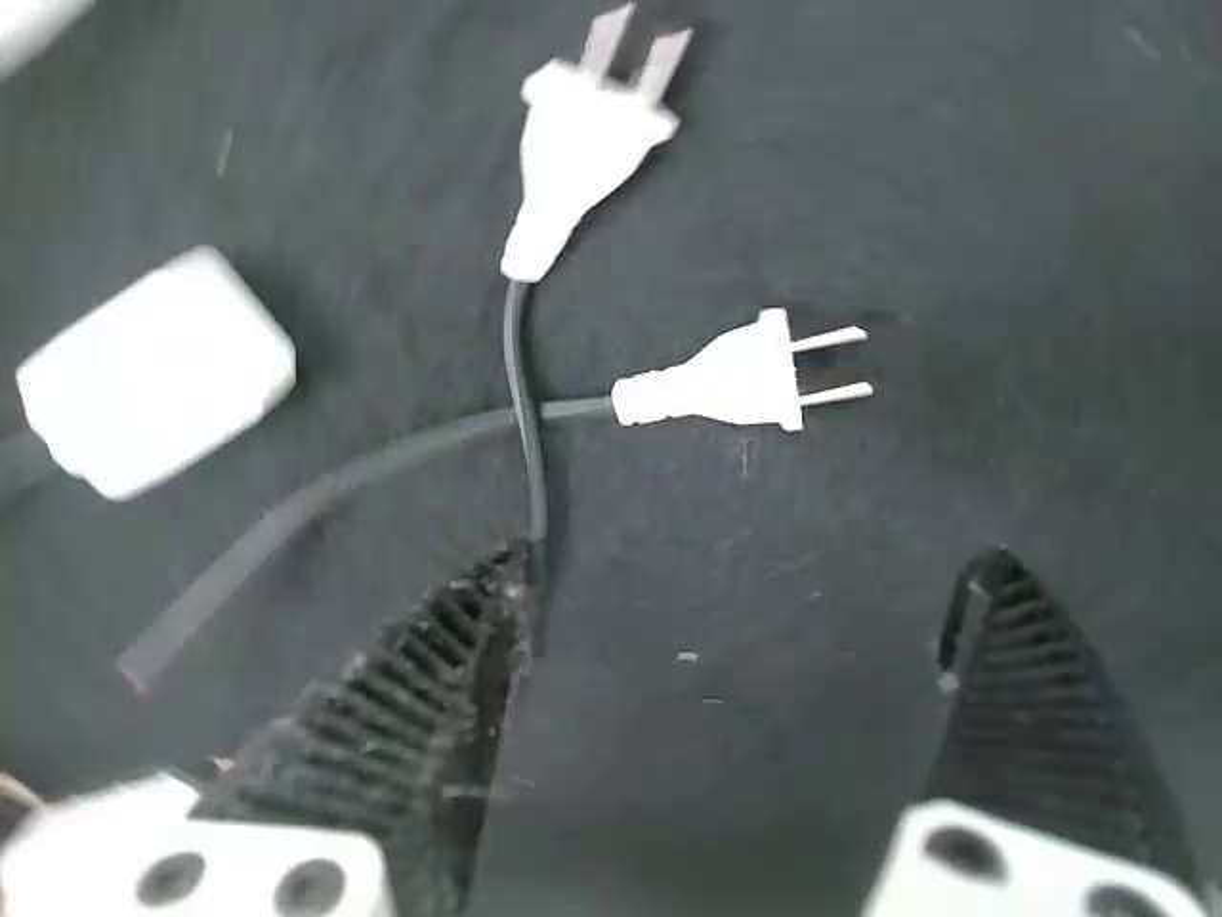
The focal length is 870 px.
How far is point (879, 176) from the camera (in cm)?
16.7
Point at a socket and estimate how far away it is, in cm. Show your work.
Pixel: (153, 373)
Endpoints: (50, 449), (264, 306)
Apparent span = √((264 - 50)² + (449 - 306)²) = 257 px
Physical span ≈ 5.4 cm
Depth = focal length · physical span / apparent span = 870 · 5.4 / 257 = 18.3 cm
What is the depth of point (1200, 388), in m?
0.184
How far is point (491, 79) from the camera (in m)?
0.161
